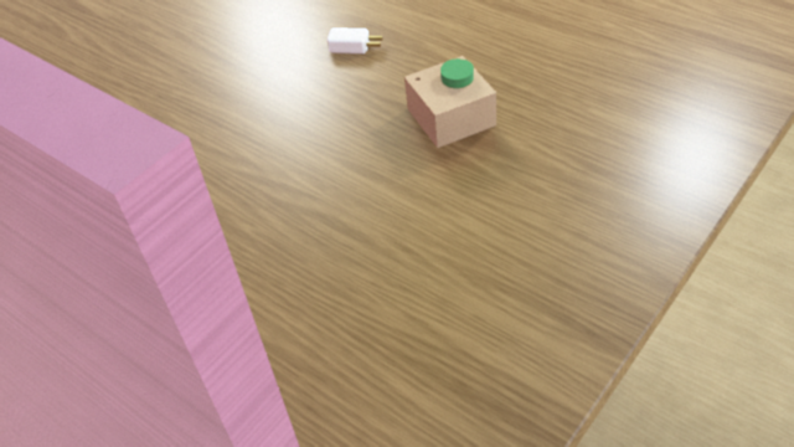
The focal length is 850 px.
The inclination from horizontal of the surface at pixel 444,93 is 1°.
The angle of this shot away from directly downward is 43°.
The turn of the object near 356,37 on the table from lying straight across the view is 9°.
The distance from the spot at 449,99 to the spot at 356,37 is 19.5 cm.
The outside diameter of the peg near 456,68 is 3.6 cm.
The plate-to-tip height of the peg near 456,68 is 1.3 cm.
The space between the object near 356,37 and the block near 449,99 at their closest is 11.4 cm.
